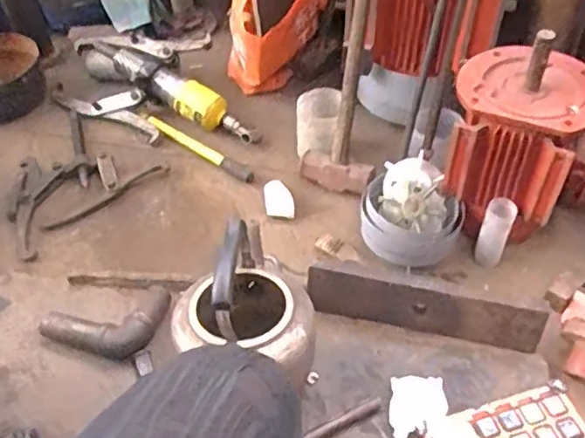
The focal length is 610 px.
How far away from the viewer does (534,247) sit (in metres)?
1.19

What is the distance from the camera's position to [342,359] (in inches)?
39.65

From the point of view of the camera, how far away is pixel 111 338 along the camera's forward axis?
3.289ft

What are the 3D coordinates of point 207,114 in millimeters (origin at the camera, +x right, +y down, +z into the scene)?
(-199, -244, 1417)

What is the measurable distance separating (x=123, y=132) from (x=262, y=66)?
0.37 meters

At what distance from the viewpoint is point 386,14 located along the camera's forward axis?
51.28 inches

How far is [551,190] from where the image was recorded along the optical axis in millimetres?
1048

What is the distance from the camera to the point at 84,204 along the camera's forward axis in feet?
4.15

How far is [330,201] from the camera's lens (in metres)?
1.25

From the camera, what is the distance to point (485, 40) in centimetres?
120.7

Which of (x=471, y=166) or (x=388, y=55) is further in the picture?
(x=388, y=55)

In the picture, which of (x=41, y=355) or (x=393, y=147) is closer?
(x=41, y=355)

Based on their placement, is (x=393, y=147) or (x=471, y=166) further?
(x=393, y=147)

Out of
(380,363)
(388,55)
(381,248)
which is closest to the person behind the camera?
(380,363)

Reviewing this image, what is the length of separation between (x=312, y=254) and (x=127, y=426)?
2.442 feet

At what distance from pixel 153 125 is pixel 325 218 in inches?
19.37

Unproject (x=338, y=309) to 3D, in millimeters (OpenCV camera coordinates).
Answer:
(79, 156, 1048)

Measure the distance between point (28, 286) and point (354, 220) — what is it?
0.63 m

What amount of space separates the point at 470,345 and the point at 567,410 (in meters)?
0.44

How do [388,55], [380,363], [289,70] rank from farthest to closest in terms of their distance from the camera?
[289,70], [388,55], [380,363]

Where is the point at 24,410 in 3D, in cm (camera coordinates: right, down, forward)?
(-42.5, 30.3, 96.0)

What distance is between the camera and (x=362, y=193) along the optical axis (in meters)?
1.20

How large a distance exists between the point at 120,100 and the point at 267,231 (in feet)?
1.69
